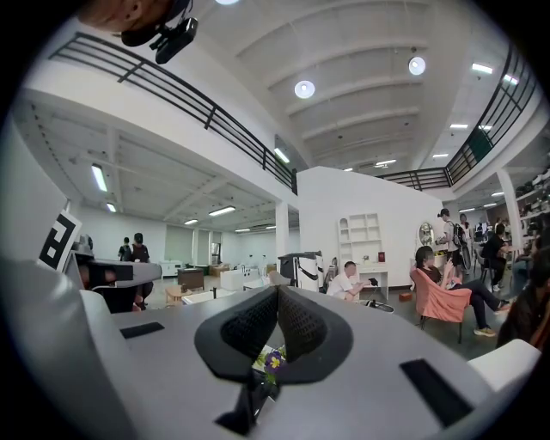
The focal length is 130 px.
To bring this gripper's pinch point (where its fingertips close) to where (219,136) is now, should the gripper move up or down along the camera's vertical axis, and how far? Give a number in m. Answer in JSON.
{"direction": "up", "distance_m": 1.634}

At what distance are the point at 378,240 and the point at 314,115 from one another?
5073 mm

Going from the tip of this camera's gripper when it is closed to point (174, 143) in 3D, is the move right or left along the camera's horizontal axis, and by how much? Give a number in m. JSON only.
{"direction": "left", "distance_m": 1.263}

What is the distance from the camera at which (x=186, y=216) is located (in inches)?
189.41

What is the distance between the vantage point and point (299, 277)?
221.2cm

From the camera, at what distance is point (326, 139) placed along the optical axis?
17.510 feet

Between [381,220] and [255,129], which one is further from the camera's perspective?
[255,129]

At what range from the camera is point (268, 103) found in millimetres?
3317

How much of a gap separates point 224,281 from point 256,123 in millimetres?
5488

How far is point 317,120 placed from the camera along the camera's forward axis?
447.6 centimetres

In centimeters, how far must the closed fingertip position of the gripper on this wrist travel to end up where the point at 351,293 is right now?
224.8

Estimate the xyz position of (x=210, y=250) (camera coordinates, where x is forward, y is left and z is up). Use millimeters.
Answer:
(6498, 3769, -1551)

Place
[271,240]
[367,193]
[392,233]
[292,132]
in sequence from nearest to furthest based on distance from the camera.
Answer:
1. [392,233]
2. [367,193]
3. [292,132]
4. [271,240]

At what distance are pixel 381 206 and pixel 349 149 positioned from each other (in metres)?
4.568

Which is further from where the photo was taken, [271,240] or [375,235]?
[271,240]

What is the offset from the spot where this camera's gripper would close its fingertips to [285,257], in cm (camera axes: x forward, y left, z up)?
(234.5, -12.9, -62.9)

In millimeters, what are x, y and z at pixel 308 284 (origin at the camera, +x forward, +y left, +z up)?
(2159, -526, -1106)

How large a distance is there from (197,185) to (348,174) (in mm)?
3981

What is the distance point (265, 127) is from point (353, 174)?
9.961 ft

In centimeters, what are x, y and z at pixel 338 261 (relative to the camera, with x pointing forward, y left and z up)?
(304.7, -148.4, -100.2)

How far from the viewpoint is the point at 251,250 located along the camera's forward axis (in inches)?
298.87

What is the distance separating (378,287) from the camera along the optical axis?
2.502 meters

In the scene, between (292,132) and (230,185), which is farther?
(292,132)

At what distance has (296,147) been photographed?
15.975ft

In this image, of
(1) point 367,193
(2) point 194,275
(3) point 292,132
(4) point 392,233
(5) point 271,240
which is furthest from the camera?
(5) point 271,240

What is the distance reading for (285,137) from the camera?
167.08 inches

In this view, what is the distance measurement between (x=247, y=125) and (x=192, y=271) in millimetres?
4721
